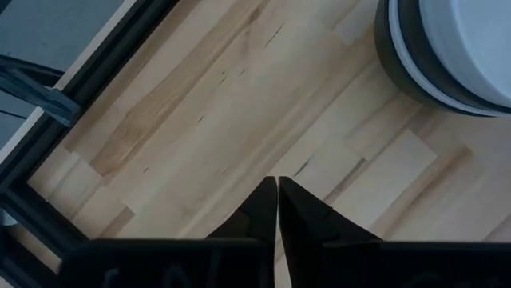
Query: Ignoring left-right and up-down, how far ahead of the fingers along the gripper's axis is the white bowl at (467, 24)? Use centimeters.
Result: 3.8 cm
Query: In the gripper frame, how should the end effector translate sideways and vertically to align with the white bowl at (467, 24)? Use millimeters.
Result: right by 89 mm, up by 68 mm
